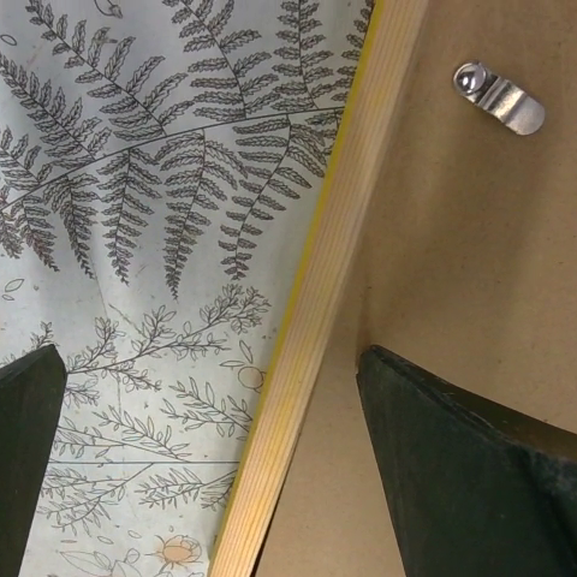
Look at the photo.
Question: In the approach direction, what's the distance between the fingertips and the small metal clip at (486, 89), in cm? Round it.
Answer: 4cm.

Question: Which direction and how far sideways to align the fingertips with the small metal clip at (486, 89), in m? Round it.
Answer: Right by 0.07m.

